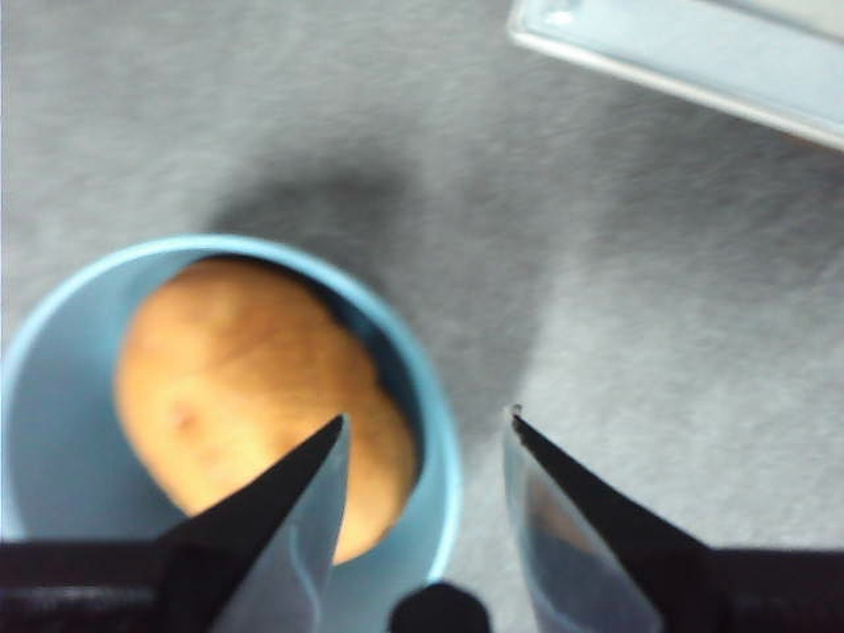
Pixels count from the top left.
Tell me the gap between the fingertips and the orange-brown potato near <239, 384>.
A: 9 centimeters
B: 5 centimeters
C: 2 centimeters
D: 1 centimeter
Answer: B
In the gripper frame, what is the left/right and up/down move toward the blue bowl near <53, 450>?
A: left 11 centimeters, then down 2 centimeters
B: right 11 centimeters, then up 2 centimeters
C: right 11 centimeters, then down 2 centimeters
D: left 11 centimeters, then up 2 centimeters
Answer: A
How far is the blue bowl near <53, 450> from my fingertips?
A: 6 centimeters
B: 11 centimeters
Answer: B
